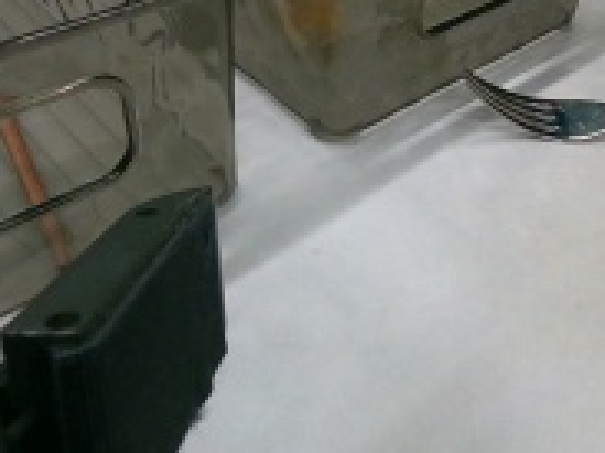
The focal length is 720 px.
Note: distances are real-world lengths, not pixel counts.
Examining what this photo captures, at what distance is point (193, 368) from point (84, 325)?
2.4 cm

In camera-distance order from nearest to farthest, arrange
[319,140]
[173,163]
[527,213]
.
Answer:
1. [173,163]
2. [527,213]
3. [319,140]

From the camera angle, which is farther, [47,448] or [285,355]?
[285,355]

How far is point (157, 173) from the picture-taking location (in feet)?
0.65

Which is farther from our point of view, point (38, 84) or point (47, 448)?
point (38, 84)

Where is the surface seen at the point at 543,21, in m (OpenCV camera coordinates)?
(0.102, -0.087, 0.288)

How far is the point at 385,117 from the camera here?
254mm

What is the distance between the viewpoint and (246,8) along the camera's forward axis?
0.24 m

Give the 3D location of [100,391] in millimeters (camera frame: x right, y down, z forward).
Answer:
(-17, 14, 68)

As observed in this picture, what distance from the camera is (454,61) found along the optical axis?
0.859 ft

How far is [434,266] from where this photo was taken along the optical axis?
0.21 metres

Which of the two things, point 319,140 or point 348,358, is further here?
point 319,140

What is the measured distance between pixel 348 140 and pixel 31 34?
0.398 feet

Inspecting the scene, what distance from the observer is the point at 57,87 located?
0.522ft

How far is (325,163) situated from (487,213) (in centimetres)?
5.6

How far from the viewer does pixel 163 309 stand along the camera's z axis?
0.08 m

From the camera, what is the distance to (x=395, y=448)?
17.3 cm

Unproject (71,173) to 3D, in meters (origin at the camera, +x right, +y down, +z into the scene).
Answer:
(-0.054, -0.013, 0.180)

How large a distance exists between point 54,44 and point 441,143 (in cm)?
13.8

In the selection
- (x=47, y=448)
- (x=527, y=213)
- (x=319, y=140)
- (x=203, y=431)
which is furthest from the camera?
(x=319, y=140)

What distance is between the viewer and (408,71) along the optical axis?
9.65 inches

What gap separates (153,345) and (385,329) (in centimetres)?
12.4
